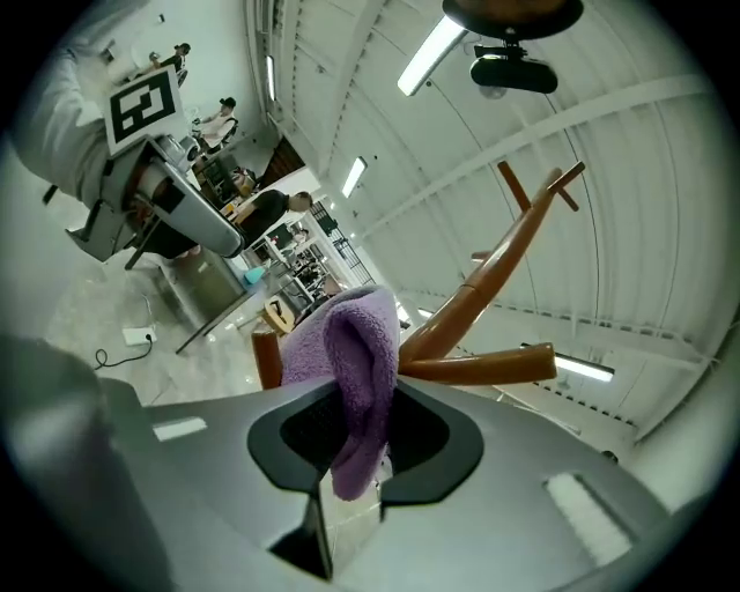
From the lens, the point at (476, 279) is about 15cm away.
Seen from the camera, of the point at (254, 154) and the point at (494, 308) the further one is the point at (254, 154).
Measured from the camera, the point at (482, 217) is 158cm away.
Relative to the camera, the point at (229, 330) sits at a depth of 157cm.
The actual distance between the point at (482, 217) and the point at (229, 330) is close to 298cm.
